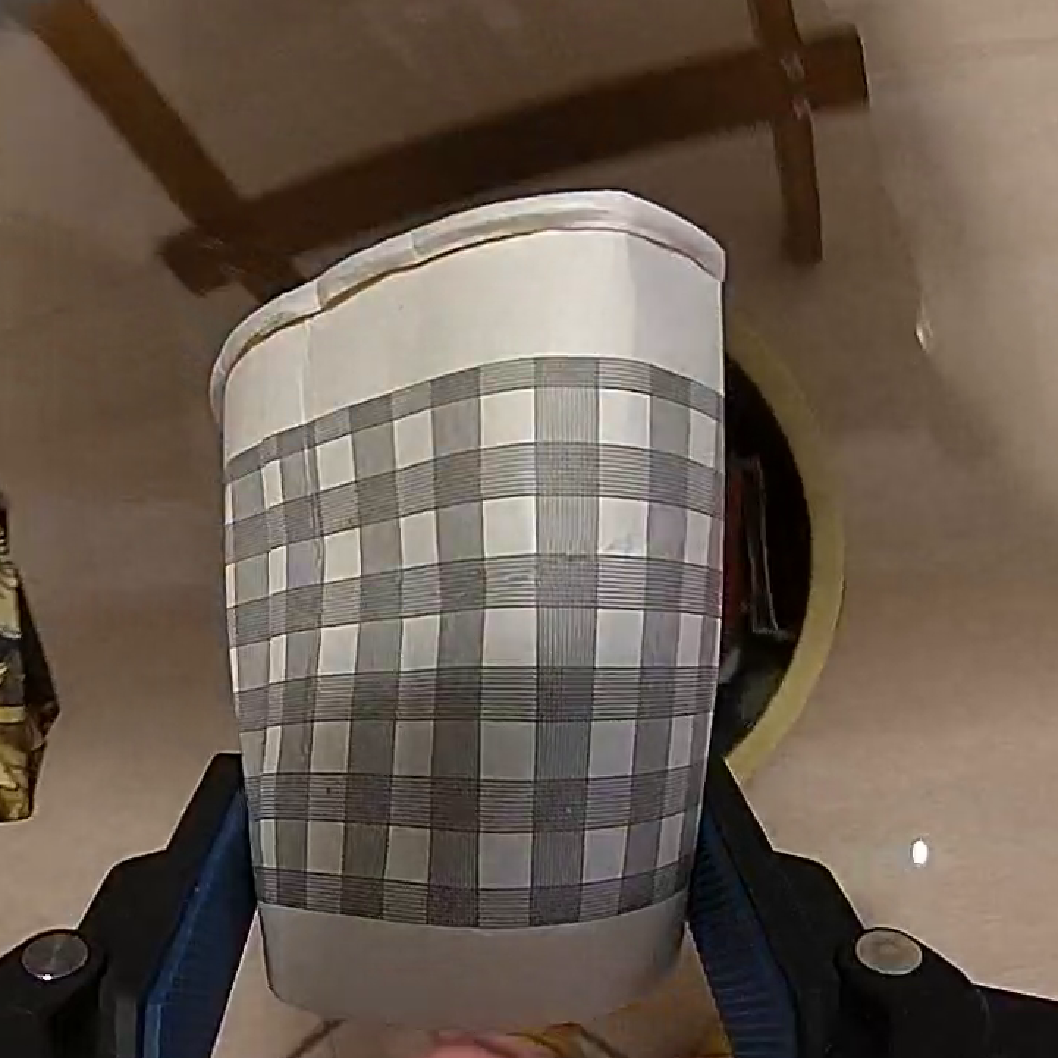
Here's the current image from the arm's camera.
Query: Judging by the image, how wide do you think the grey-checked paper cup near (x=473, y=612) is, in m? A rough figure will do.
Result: 0.06 metres
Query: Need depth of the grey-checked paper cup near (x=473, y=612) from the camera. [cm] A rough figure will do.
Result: 9 centimetres
